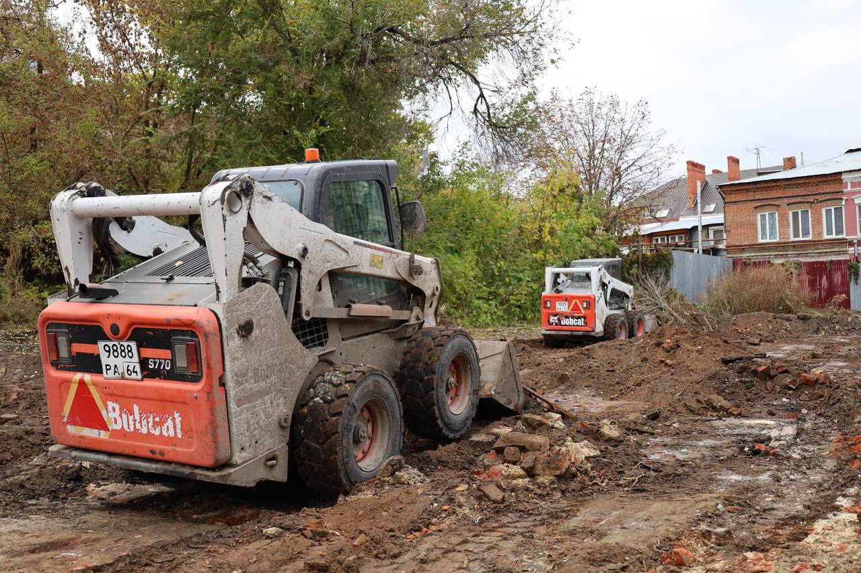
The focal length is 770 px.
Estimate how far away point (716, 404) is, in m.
9.406
